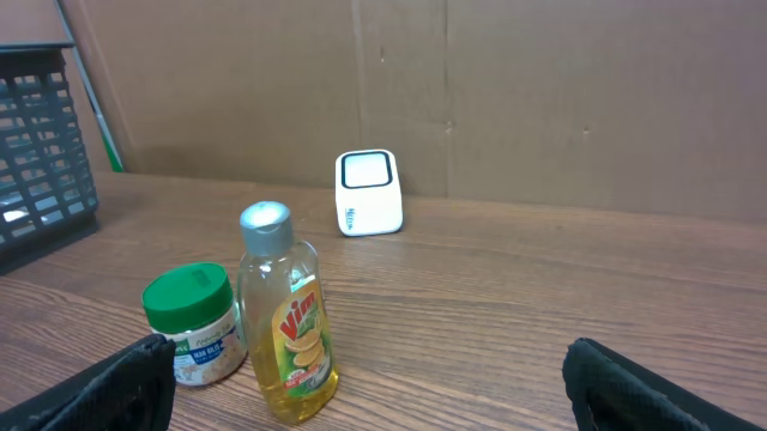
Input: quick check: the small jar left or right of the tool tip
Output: left
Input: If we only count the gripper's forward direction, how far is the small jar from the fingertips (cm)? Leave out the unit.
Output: 17.2
